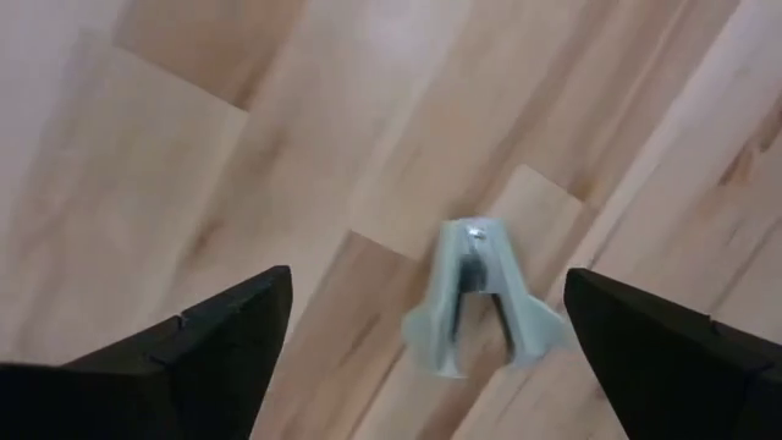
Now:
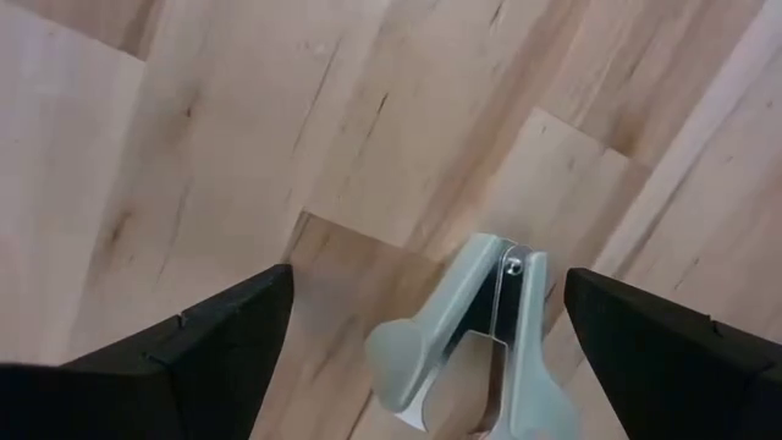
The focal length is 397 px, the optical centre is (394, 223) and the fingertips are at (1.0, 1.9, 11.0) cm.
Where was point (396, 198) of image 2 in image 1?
[418, 223]
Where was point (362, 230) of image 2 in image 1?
[392, 247]
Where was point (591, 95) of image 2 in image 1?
[560, 159]
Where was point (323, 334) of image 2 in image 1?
[352, 332]
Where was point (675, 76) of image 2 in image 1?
[614, 149]
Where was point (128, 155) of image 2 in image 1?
[224, 182]
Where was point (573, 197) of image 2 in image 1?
[544, 228]
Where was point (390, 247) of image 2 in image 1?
[410, 261]
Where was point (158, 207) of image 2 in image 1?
[239, 222]
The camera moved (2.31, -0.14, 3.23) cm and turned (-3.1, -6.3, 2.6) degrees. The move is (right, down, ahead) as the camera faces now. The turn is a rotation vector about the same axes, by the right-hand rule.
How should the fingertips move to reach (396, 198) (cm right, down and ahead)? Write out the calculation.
Match in image 1: (418, 223)
Lens distortion: small
Corrected for the turn = (418, 223) rotated by (3.1, 6.3, -2.6) degrees = (462, 199)
Parallax in x = 462 − 396 = 66 px
Pixels from centre = 462 − 394 = 68 px
Depth = (focal length × move right − pixels from centre × move ahead) / parallax = (397 × 2.31 − 68 × 3.23) / 66 = (917.07 − 219.64) / 66 = 697.43 / 66 = 10.6 cm
Right of the camera = (x − centre x) × depth / focal length = (396 − 394) × 10.6 / 397 = 0.1 cm
Down from the camera = (y − centre y) × depth / focal length = (198 − 223) × 10.6 / 397 = -0.7 cm
From the fingertips = (right, down, depth) − fingertips = (0.1, -0.7, 10.6) − (1.0, 1.9, 11.0) = (-0.9, -2.6, -0.4) cm
Between the fingers? no
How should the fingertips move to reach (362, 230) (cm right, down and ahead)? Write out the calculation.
Match in image 1: (392, 247)
Lens distortion: small
Corrected for the turn = (392, 247) rotated by (3.1, 6.3, -2.6) degrees = (436, 225)
Parallax in x = 436 − 362 = 74 px
Pixels from centre = 436 − 394 = 42 px
Depth = (focal length × move right − pixels from centre × move ahead) / parallax = (397 × 2.31 − 42 × 3.23) / 74 = (917.07 − 135.66) / 74 = 781.41 / 74 = 10.6 cm
Right of the camera = (x − centre x) × depth / focal length = (362 − 394) × 10.6 / 397 = -0.9 cm
Down from the camera = (y − centre y) × depth / focal length = (230 − 223) × 10.6 / 397 = 0.2 cm
From the fingertips = (right, down, depth) − fingertips = (-0.9, 0.2, 10.6) − (1.0, 1.9, 11.0) = (-1.9, -1.7, -0.4) cm
Between the fingers? maybe
